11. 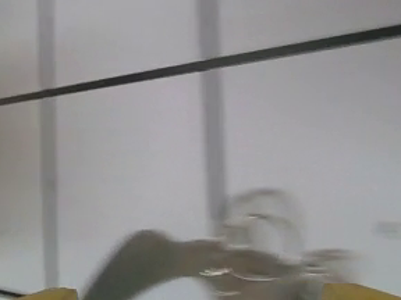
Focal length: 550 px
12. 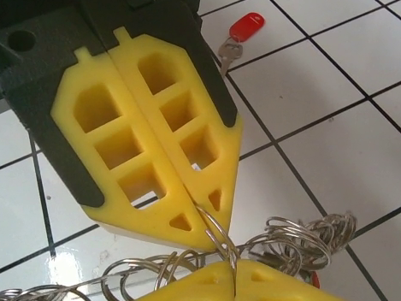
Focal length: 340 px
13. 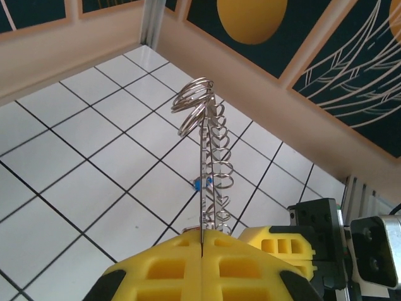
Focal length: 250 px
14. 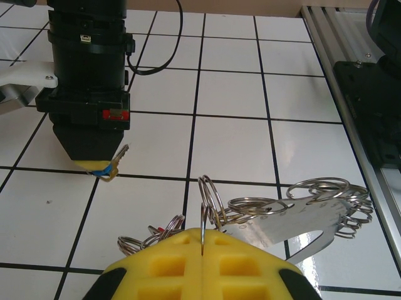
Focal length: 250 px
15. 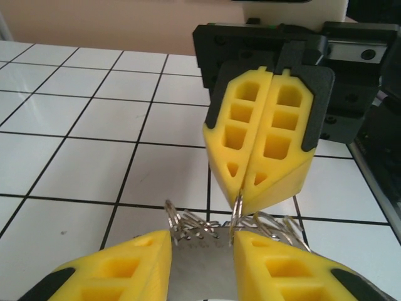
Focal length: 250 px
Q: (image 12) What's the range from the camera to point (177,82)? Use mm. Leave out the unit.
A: 97
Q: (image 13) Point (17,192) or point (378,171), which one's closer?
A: point (17,192)
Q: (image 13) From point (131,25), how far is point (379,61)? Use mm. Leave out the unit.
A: 629
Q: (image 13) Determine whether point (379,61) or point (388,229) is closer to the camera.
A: point (388,229)
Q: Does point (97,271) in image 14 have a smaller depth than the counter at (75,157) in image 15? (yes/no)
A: yes
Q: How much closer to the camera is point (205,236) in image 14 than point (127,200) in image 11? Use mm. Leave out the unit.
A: 148
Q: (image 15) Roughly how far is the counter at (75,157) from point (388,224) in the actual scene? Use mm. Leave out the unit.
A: 375
